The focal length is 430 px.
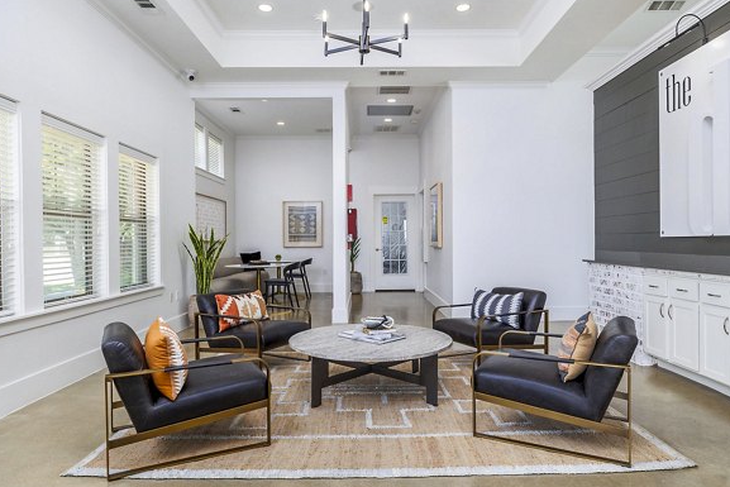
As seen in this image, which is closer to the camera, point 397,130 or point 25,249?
point 25,249

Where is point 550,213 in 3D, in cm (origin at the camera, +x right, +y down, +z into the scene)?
(253, -41, 582)

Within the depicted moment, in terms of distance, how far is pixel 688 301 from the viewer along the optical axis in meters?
3.45

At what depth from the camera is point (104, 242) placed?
13.3 feet

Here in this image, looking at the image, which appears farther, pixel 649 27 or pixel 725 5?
pixel 649 27

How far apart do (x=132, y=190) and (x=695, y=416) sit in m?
5.29

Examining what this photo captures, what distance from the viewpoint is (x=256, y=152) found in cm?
944

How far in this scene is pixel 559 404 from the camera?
2.36m

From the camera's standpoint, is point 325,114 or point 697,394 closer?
point 697,394

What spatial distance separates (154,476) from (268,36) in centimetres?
479

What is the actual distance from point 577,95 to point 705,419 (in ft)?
14.5

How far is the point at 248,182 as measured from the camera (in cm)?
946

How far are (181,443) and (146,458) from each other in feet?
0.66

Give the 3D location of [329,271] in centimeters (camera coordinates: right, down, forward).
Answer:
(-78, 61, 946)

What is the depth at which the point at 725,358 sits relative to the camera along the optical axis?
3.09m

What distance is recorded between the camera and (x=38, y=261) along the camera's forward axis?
324 cm

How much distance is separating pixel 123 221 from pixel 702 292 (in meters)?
5.28

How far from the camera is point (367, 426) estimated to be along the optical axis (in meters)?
2.69

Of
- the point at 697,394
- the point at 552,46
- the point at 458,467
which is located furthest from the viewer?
the point at 552,46

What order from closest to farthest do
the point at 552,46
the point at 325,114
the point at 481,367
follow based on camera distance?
the point at 481,367 < the point at 552,46 < the point at 325,114

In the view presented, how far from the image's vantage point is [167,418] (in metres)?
2.24

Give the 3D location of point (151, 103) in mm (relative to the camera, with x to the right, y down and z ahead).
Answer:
(-2422, -1591, 4865)

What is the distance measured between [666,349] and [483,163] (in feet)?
10.2
